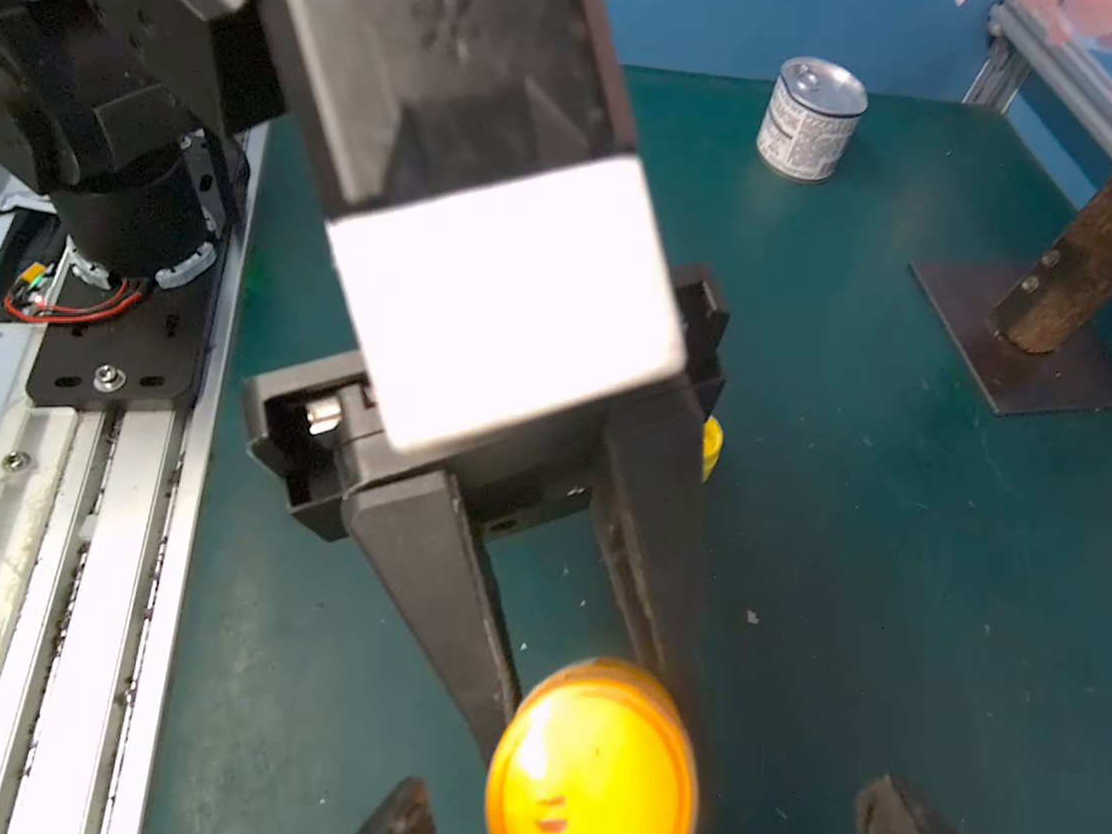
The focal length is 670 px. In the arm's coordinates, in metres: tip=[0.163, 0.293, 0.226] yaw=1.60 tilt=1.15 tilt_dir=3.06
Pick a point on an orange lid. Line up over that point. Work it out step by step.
Orange lid: at (592, 771)
Spot straight below the gripper: (633, 832)
Offset right in the picture ≈ -0.007 m
Offset up in the picture ≈ 0.007 m
Picture right, in the arm's axes = (cos(yaw), sin(yaw)) = (cos(1.60), sin(1.60)) = (-0.029, 1.000)
Picture up, in the arm's axes = (-sin(yaw), cos(yaw)) = (-1.000, -0.029)
Move = offset right * picture right + offset up * picture up = -0.007 * (-0.029, 1.000) + 0.007 * (-1.000, -0.029) = (-0.007, -0.007) m
Target = tip + move = (0.163, 0.293) + (-0.007, -0.007) = (0.156, 0.286) m
Distance to move = sqrt((-0.007)^2 + (-0.007)^2) = 0.010 m
Lined up before the move (within 0.02 m)? 0.010 < 0.02, so yes
